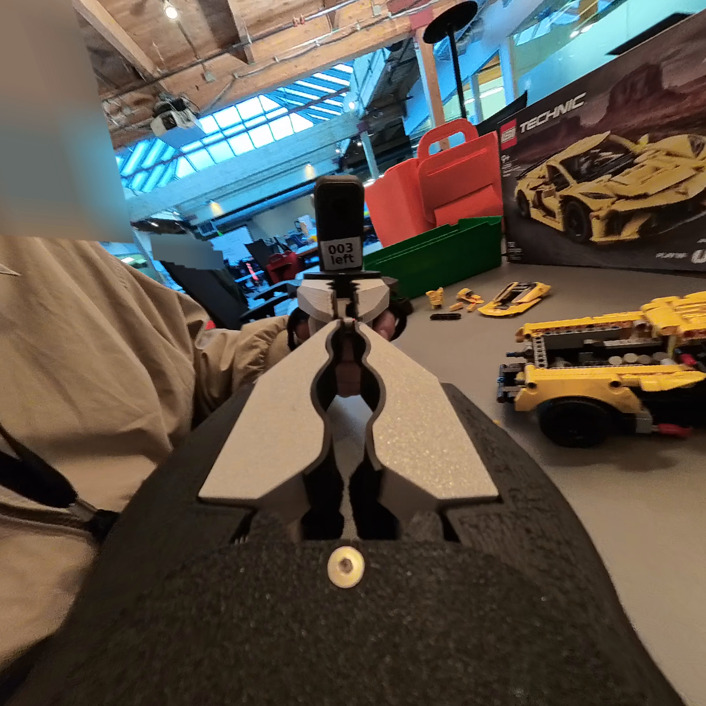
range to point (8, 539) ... 7.0 in
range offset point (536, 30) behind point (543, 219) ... 149.8 in
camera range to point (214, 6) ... 137.6 in
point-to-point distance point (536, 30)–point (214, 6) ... 167.6 in
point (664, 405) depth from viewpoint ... 8.5 in
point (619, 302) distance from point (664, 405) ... 8.8 in
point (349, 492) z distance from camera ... 10.2 in
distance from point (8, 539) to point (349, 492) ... 8.5 in
